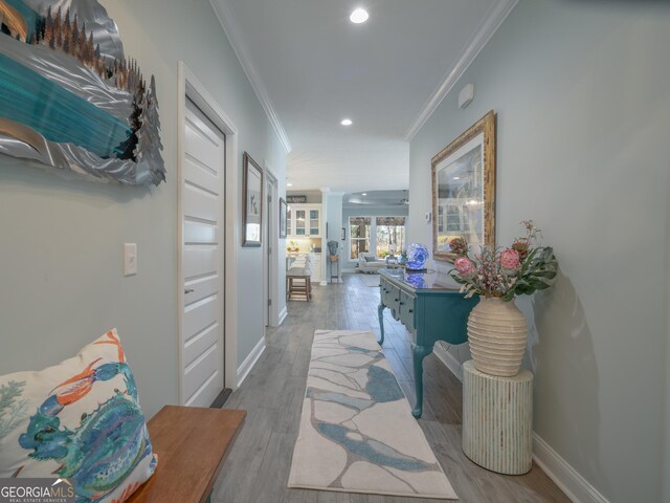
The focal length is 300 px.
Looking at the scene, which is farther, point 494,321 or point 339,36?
point 339,36

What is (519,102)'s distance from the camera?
5.93ft

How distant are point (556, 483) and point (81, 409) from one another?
2.02 m

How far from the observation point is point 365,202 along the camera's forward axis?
11430mm

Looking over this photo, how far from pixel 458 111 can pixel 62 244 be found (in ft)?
9.53

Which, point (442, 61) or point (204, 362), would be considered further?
point (442, 61)

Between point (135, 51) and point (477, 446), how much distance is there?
245cm

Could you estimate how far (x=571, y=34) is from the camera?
1420mm

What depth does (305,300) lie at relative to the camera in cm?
615

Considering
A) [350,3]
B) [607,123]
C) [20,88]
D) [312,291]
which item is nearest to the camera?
[20,88]

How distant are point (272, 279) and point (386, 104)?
270 centimetres

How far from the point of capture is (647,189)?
3.52 ft

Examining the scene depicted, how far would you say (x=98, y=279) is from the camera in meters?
1.02

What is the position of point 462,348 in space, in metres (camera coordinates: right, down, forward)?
(1.12, 0.85, 2.61)

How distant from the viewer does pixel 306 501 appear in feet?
4.53

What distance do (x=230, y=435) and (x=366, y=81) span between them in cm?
297

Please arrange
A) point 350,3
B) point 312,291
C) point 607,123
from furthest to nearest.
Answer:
point 312,291 > point 350,3 > point 607,123

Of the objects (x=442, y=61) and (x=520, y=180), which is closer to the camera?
(x=520, y=180)

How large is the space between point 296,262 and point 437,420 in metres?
4.93

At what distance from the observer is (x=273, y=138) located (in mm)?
3840

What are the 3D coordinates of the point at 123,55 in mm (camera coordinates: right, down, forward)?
(-755, -699, 1058)

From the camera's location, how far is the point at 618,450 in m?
1.18

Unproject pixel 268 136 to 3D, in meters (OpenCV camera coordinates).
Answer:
(-0.79, -1.37, 3.54)
